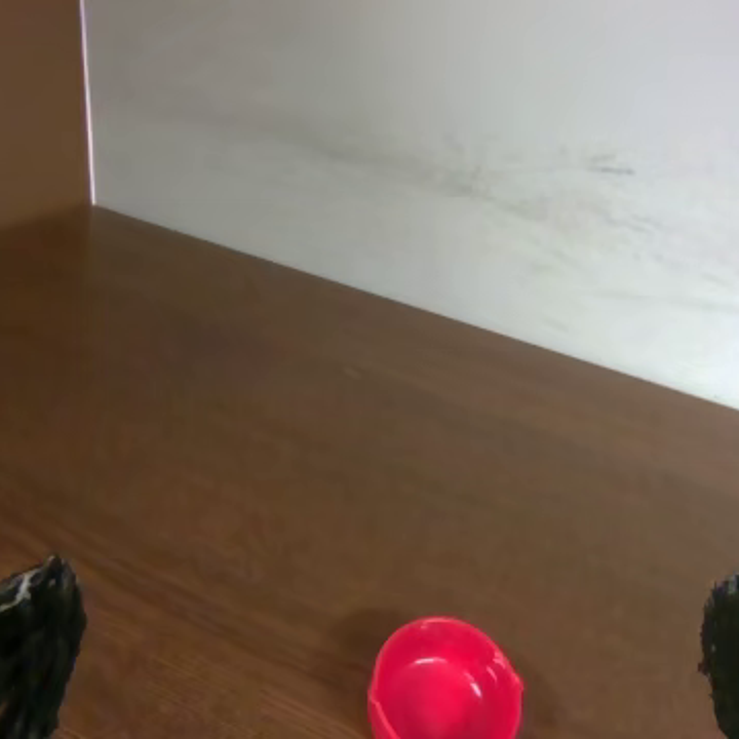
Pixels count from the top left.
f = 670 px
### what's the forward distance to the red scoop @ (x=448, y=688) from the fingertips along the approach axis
0.121 m.

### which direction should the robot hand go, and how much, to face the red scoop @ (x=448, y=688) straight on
Right: 0.018 m, then down: 0.170 m.

